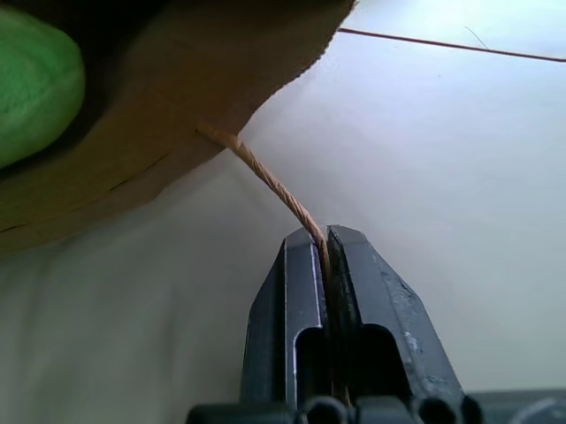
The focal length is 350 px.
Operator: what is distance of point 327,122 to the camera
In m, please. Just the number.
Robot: 0.147
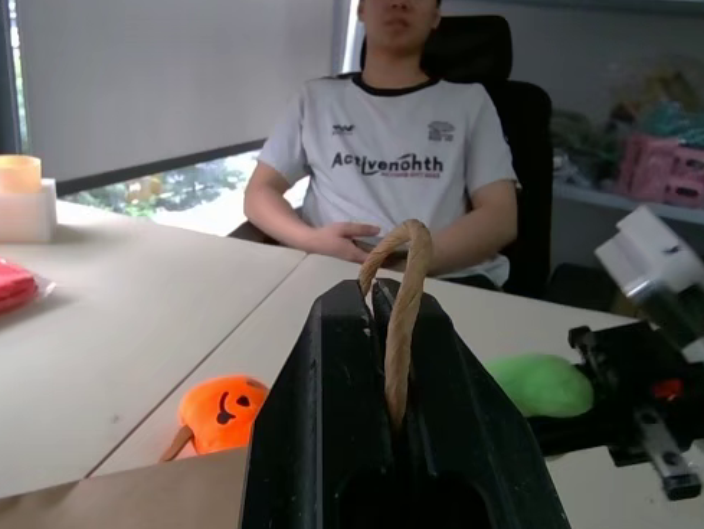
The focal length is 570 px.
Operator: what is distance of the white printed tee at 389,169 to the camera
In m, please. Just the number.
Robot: 1.055
